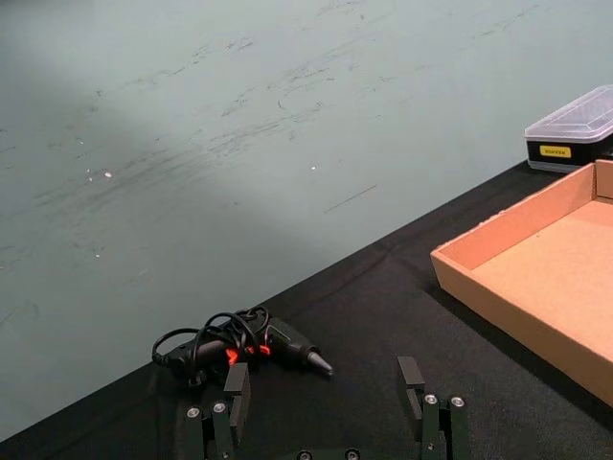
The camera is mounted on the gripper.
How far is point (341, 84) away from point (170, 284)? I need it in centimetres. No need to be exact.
47cm
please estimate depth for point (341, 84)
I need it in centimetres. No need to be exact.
67cm
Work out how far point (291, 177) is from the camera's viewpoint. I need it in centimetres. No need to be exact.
69cm
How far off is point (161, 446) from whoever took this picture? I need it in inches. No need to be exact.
12in
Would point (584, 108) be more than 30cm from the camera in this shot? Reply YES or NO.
YES
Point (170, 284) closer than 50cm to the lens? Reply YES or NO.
NO
